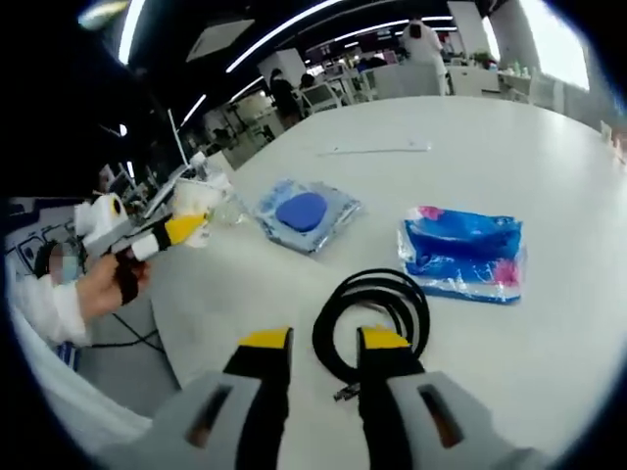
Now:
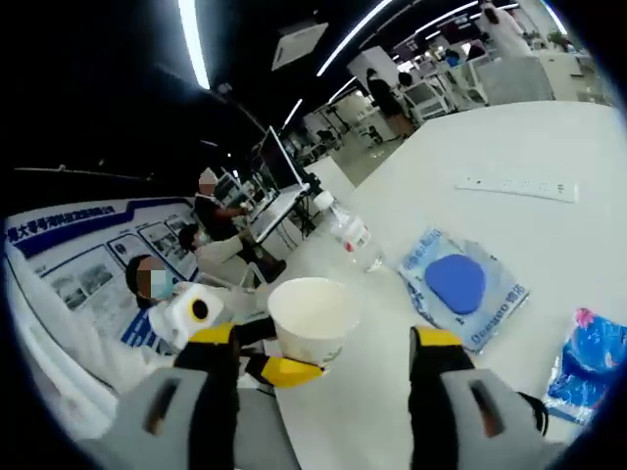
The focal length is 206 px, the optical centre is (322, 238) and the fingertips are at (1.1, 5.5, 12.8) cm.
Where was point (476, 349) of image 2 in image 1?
[315, 248]
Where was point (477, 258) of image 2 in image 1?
[321, 192]
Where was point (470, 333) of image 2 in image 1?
[312, 240]
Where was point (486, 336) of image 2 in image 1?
[324, 237]
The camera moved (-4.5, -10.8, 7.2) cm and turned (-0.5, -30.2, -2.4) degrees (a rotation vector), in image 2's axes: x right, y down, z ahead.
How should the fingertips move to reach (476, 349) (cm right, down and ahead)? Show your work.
Match in image 1: (315, 248)
Lens distortion: too large to triangulate
Estimated depth ≈ 15.0 cm
Right of the camera ≈ 16.6 cm
Down from the camera ≈ 12.0 cm
From the fingertips = (right, down, depth) - fingertips = (16.6, 12.0, 15.0) - (1.1, 5.5, 12.8) = (15.5, 6.5, 2.2) cm
Would the fingertips close on that exact spot? no
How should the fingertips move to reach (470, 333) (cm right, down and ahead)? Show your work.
Match in image 1: (312, 240)
Lens distortion: too large to triangulate
Estimated depth ≈ 17.4 cm
Right of the camera ≈ 17.3 cm
Down from the camera ≈ 11.1 cm
From the fingertips = (right, down, depth) - fingertips = (17.3, 11.1, 17.4) - (1.1, 5.5, 12.8) = (16.2, 5.6, 4.6) cm
Would the fingertips close on that exact spot? no
